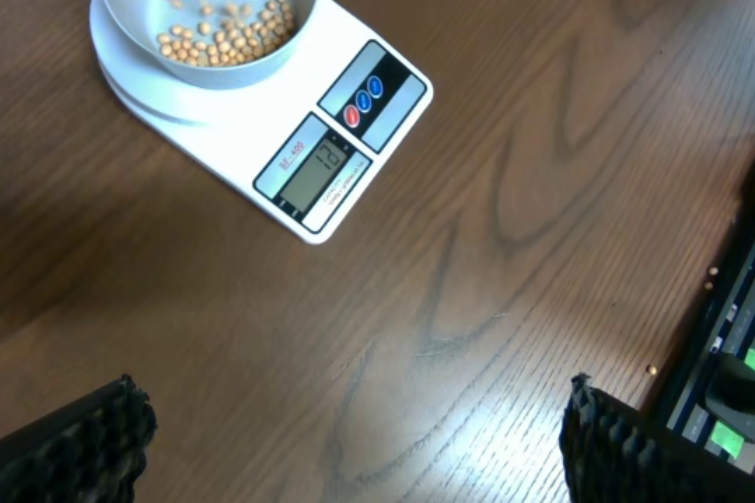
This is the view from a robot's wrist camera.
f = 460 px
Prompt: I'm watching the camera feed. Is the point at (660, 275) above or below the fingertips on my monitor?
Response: above

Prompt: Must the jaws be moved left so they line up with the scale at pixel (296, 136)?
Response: yes

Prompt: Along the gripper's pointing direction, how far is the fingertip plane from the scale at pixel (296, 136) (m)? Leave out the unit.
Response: 0.241

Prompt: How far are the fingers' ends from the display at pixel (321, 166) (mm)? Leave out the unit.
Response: 237

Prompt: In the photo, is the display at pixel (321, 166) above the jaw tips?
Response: yes

